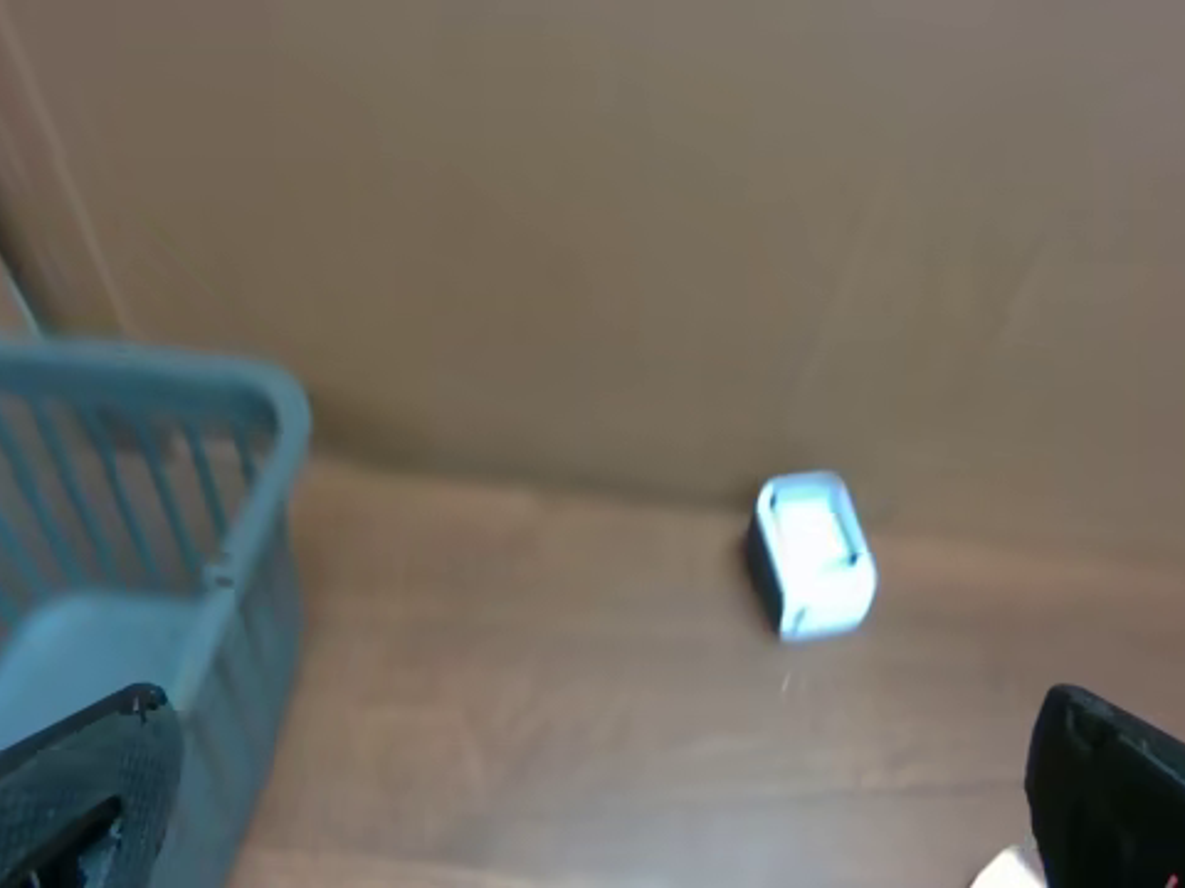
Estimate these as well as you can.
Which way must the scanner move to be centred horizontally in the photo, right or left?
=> left
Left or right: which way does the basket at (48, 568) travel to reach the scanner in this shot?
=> right
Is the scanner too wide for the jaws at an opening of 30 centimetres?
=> no
